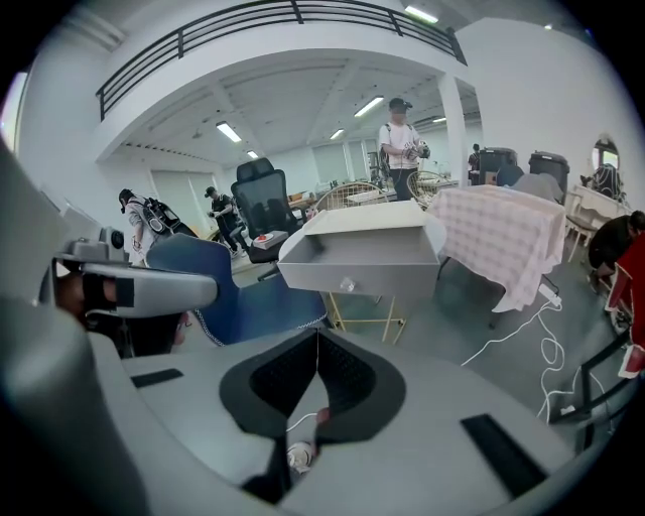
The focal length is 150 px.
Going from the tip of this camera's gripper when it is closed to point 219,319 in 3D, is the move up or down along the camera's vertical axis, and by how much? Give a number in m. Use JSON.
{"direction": "down", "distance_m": 0.175}

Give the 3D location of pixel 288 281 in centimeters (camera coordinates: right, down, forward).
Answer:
(-5.8, 4.5, 26.8)

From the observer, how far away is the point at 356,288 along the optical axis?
21.4cm

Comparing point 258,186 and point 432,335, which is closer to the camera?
point 432,335

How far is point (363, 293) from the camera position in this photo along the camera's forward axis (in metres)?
0.214

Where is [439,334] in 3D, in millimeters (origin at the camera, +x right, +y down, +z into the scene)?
(669, 438, 678)

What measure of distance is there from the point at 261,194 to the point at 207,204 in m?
4.554

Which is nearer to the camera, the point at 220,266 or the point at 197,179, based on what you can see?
the point at 220,266

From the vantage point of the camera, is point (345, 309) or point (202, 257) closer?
point (202, 257)

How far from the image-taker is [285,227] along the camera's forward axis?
4.739 ft

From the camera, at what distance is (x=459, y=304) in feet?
2.555

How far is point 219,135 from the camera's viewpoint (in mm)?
2700

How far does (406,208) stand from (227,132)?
3.706 meters

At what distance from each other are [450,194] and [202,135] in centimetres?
357.9

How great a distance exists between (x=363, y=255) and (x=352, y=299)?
882 mm

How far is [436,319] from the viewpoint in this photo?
0.758 m

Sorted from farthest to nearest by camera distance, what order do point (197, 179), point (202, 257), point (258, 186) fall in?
point (197, 179), point (258, 186), point (202, 257)

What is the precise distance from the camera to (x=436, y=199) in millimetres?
775

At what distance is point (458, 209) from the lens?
0.647m

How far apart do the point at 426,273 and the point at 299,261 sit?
22.5 centimetres

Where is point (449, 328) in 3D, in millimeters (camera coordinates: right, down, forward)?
(747, 415, 682)

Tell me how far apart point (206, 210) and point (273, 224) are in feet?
14.748

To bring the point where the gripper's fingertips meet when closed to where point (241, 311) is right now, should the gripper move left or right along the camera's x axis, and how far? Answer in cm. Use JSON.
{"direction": "left", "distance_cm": 33.5}

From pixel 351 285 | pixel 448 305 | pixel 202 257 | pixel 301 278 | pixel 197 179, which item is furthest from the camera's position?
pixel 197 179

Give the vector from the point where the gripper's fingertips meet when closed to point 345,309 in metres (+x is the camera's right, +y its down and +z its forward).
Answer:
(0.177, 0.325, 0.933)

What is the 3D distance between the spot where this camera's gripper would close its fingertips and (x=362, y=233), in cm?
22.2

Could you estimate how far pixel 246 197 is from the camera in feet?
4.222
